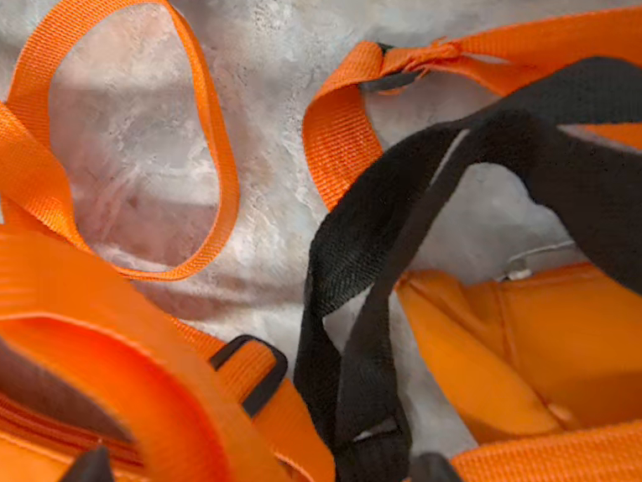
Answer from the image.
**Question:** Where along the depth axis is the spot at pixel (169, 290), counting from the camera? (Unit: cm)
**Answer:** About 21.6 centimetres.

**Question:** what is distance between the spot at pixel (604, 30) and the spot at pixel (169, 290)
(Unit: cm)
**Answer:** approx 16.5 centimetres

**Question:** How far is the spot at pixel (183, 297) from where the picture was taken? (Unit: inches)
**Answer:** Depth: 8.4 inches.

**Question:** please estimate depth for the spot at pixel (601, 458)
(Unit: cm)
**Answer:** Depth: 14.7 centimetres.

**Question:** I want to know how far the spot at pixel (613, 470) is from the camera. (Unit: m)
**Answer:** That's 0.147 metres.

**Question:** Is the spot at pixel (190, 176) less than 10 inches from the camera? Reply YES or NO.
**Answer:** YES

